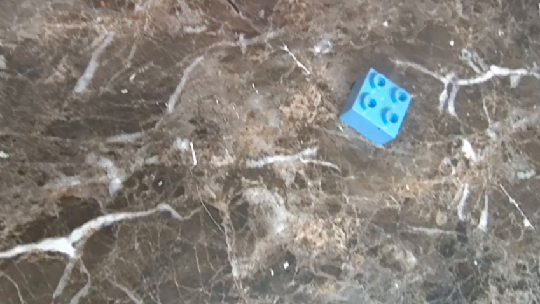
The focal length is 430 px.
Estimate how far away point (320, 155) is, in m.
0.27
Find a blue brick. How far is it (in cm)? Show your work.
Location: (375, 111)
Endpoints: (351, 91), (401, 125)
Apparent size = √((401 − 351)² + (125 − 91)²) = 60 px
Real size ≈ 3.6 cm
Distance = focal length × real size ÷ apparent size = 430 × 3.6 ÷ 60 = 25.8 cm
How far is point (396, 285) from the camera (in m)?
0.26
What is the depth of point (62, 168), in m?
0.23
